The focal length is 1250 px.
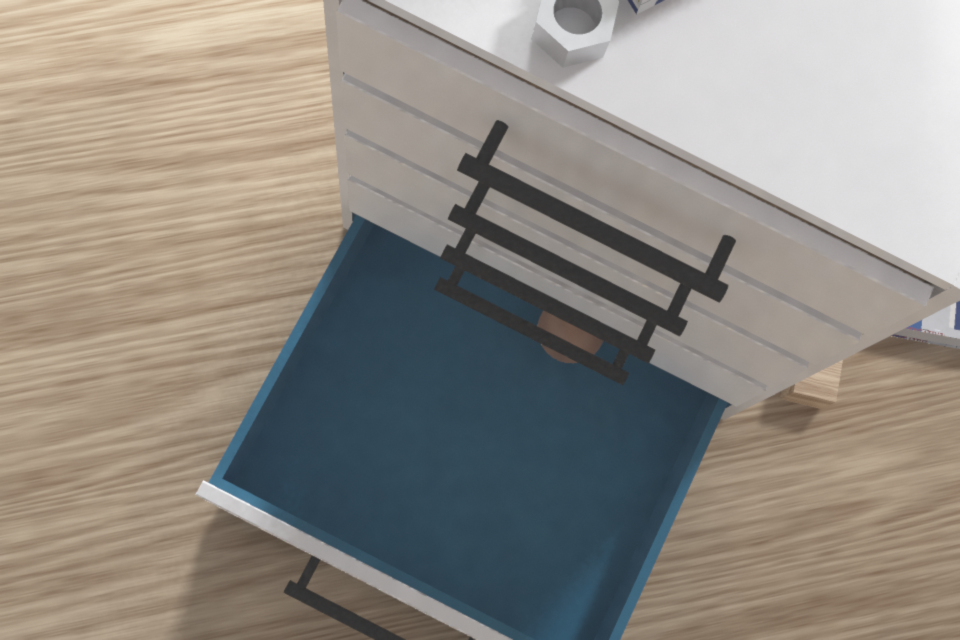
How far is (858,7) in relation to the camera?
66.3 centimetres

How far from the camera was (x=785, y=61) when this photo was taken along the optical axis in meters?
0.653

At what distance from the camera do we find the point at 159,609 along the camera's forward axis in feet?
3.315

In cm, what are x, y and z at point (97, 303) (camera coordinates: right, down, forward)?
(-32.6, -1.4, 106.0)

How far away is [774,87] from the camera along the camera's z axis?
0.649m

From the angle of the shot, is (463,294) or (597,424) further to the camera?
(597,424)

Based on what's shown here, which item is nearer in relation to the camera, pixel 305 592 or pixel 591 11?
pixel 591 11

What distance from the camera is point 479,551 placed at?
1029 mm

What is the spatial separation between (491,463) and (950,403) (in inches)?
16.28

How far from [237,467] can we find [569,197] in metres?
0.416

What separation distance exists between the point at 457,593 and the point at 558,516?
0.105 meters

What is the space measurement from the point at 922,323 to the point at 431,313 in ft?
1.399

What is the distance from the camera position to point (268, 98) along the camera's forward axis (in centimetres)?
111.2

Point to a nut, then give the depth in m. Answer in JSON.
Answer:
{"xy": [571, 43], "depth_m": 0.623}

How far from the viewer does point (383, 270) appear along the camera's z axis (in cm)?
107.4

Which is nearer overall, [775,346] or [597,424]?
[775,346]

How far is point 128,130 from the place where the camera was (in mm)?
1095

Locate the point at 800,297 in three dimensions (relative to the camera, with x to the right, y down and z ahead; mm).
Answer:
(183, -13, 712)
